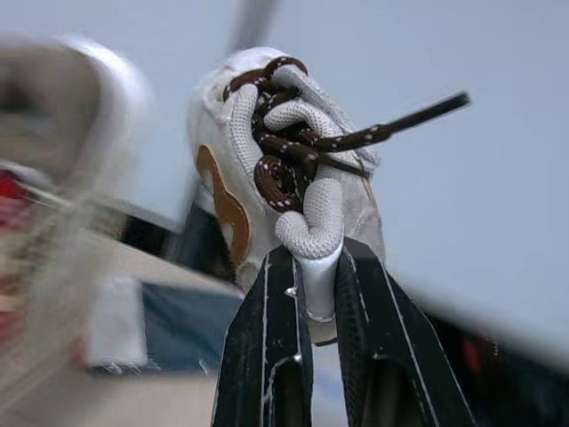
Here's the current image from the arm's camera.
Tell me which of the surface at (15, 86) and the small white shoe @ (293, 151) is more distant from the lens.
The surface at (15, 86)
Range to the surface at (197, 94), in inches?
5.7 in
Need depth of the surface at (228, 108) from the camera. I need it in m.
0.121 m
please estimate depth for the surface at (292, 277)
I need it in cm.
7.5 cm
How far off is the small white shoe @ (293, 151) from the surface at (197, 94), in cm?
6.1 cm
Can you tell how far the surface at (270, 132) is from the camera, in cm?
11.5 cm
